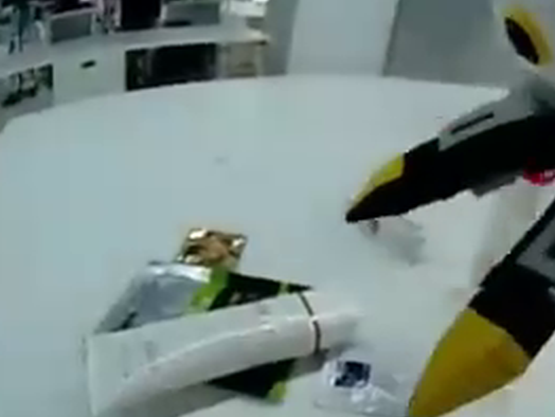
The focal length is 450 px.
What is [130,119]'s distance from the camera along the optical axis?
0.832m

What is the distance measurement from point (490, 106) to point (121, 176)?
487 mm

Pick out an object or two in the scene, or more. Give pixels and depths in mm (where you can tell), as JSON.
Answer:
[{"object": "long white squeeze tube", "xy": [202, 356], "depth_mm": 263}, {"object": "round white table", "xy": [7, 227]}, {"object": "green-and-black foil packet", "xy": [246, 293]}, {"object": "small gold foil sachet", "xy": [206, 246], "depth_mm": 418}, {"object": "small clear plastic sachet", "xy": [361, 384]}]

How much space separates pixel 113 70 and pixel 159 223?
1.975 m

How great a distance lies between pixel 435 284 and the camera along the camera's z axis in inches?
14.24

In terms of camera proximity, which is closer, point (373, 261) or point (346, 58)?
point (373, 261)

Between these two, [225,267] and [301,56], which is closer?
[225,267]

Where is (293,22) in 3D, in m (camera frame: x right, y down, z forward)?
(0.011, -1.154, 2.658)

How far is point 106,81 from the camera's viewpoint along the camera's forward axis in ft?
7.008

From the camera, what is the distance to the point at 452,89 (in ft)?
4.044

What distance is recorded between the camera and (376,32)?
2.876m

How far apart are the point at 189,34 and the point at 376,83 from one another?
183.8cm

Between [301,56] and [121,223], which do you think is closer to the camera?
[121,223]

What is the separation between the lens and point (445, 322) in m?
0.317

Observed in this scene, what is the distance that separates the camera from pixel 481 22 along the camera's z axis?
271.9 centimetres

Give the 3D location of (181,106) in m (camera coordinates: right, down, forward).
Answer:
(-0.208, -0.208, 0.897)

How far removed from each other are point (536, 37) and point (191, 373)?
9.75 inches

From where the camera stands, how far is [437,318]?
323 millimetres
